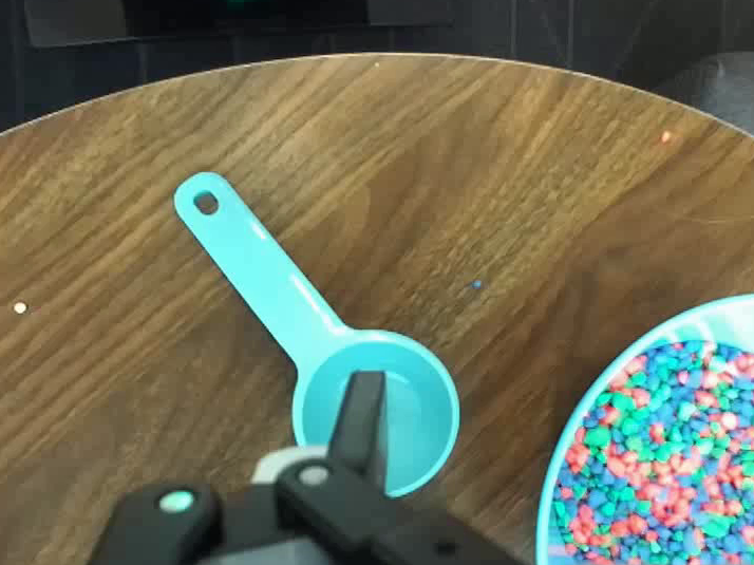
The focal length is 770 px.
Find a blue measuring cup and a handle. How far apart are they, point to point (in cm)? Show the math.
Blue measuring cup: pixel (332, 349), depth: about 30.3 cm
Handle: pixel (270, 283), depth: about 30.3 cm
Offset across the image: about 3.5 cm
Depth offset = 30.3 - 30.3 = 0.0 cm
Straight-line distance = sqrt(offset across the image^2 + depth offset^2) = sqrt(3.5^2 + 0.0^2) = 3.5 cm
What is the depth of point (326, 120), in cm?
31.3
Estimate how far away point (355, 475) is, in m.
0.12
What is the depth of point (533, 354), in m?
0.34
